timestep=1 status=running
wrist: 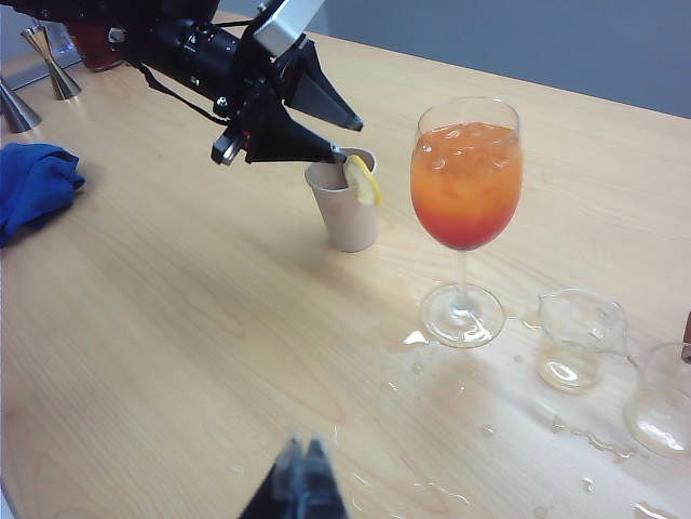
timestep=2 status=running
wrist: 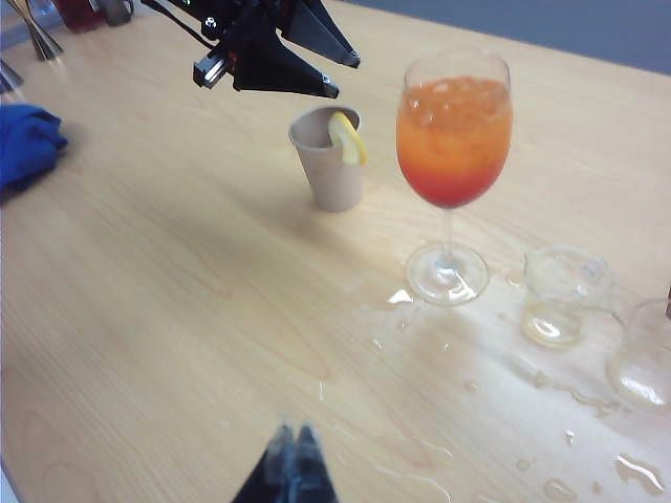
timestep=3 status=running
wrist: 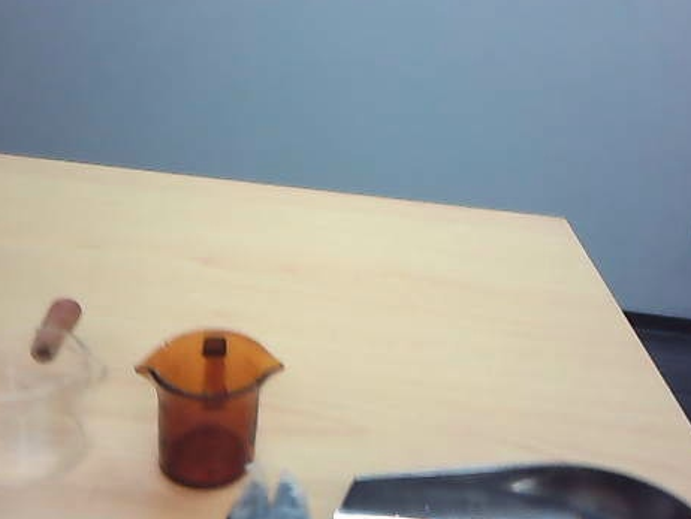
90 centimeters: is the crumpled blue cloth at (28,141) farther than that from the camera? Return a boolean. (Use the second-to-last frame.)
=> false
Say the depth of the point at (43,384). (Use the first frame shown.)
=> 47.4 centimeters
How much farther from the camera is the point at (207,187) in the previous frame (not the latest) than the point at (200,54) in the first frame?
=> 19.4 centimeters
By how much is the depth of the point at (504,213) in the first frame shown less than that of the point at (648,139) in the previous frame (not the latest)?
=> 19.6 centimeters
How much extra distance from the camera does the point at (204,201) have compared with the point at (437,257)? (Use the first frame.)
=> 13.6 centimeters
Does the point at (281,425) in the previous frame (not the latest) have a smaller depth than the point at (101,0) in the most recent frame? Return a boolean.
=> true
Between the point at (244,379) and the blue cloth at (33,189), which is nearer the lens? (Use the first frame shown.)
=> the point at (244,379)
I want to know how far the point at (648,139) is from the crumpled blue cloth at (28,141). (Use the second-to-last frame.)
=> 75.3 centimeters
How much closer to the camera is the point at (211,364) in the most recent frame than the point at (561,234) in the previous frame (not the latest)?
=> 9.8 centimeters
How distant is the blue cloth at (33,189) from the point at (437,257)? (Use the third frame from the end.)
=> 52.1 centimeters
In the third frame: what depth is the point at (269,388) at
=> 42.6 centimeters
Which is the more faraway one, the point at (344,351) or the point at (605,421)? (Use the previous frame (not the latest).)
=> the point at (344,351)
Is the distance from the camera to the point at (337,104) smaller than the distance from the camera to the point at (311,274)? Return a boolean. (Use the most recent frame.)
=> false
